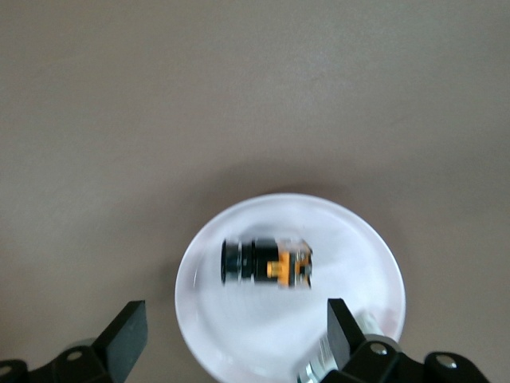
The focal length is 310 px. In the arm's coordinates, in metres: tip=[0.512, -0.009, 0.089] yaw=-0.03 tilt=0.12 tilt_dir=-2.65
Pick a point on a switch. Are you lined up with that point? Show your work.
Switch: pixel (268, 262)
Spot straight below the gripper: (250, 257)
Offset right in the picture ≈ 0.013 m
Offset up in the picture ≈ -0.003 m
Picture right, in the arm's axes = (cos(yaw), sin(yaw)) = (cos(-0.03), sin(-0.03)) = (1.000, -0.030)
Picture up, in the arm's axes = (-sin(yaw), cos(yaw)) = (0.030, 1.000)
Move = offset right * picture right + offset up * picture up = 0.013 * (1.000, -0.030) + (-0.003) * (0.030, 1.000) = (0.013, -0.003) m
Target = tip + move = (0.512, -0.009) + (0.013, -0.003) = (0.525, -0.012) m
Length of the move = sqrt(0.013^2 + (-0.003)^2) = 0.013 m
Lined up (within 0.02 m)? 0.013 < 0.02, so yes
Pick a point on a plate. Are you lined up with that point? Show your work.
Plate: pixel (238, 319)
Spot straight below the gripper: (250, 257)
Offset right in the picture ≈ -0.016 m
Offset up in the picture ≈ -0.074 m
Picture right, in the arm's axes = (cos(yaw), sin(yaw)) = (cos(-0.03), sin(-0.03)) = (1.000, -0.030)
Picture up, in the arm's axes = (-sin(yaw), cos(yaw)) = (0.030, 1.000)
Move = offset right * picture right + offset up * picture up = -0.016 * (1.000, -0.030) + (-0.074) * (0.030, 1.000) = (-0.018, -0.074) m
Target = tip + move = (0.512, -0.009) + (-0.018, -0.074) = (0.494, -0.083) m
Length of the move = sqrt((-0.018)^2 + (-0.074)^2) = 0.076 m
Lined up (within 0.02 m)? 0.076 >= 0.02, so no
